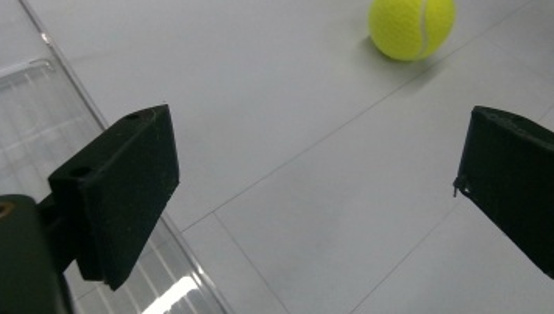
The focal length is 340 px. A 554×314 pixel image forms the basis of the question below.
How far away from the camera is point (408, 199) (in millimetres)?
211

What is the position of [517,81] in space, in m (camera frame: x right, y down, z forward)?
(0.214, -0.067, 0.285)

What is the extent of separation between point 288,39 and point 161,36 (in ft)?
0.341

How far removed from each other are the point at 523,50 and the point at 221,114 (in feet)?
0.982

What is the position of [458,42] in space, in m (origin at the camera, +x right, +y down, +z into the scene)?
(0.172, -0.109, 0.308)

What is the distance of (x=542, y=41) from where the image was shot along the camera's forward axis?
1.064 feet

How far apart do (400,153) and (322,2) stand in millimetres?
178

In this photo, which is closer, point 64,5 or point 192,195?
point 192,195

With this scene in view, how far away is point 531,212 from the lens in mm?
71

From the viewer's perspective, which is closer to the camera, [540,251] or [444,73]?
[540,251]

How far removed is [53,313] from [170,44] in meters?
0.254

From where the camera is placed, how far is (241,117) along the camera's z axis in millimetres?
236

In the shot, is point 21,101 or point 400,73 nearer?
point 21,101

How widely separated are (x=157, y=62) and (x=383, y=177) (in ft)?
0.606

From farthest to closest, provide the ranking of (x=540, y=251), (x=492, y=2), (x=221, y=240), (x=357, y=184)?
(x=492, y=2) → (x=357, y=184) → (x=221, y=240) → (x=540, y=251)

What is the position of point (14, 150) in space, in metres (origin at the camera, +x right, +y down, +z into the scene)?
(-0.154, -0.004, 0.205)

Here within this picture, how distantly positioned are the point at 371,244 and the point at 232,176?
92 mm

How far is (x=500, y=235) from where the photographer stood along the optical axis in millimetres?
203

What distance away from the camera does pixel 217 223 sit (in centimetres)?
19.2

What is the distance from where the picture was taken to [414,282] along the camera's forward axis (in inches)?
7.21

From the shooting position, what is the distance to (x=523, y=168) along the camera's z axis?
72 millimetres

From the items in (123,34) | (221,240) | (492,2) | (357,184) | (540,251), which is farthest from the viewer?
(492,2)

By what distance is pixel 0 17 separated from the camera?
0.885ft
